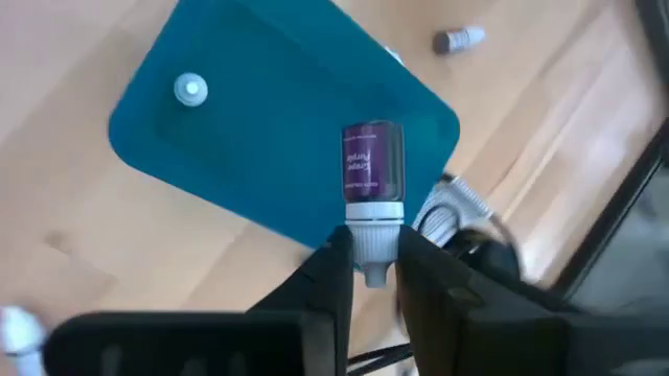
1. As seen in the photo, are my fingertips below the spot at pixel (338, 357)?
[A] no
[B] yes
A
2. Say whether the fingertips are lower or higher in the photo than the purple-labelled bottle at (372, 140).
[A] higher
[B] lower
B
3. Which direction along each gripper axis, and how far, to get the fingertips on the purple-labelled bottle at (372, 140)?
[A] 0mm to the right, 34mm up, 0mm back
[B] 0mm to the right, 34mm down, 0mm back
A
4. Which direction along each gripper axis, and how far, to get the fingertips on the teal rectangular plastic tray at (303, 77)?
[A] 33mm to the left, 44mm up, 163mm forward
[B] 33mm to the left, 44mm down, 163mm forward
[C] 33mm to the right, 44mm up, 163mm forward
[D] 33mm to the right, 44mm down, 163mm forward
A
